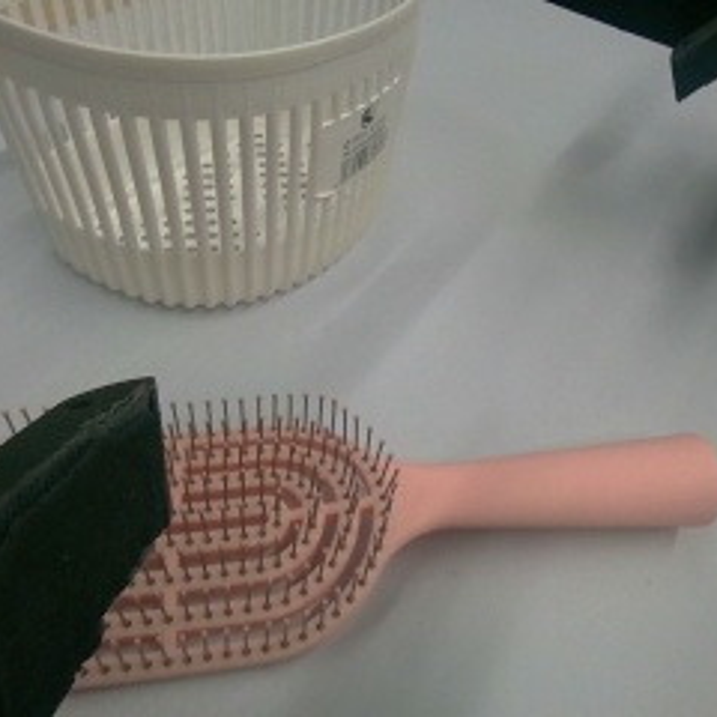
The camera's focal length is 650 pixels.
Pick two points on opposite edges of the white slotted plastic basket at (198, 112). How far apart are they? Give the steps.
Actual size ≈ 12.6 cm
Opposite edges: (16, 153), (389, 153)
Apparent size = 389 − 16 = 373 px
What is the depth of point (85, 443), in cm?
7.0
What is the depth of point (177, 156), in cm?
19.4
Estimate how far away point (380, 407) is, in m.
0.231
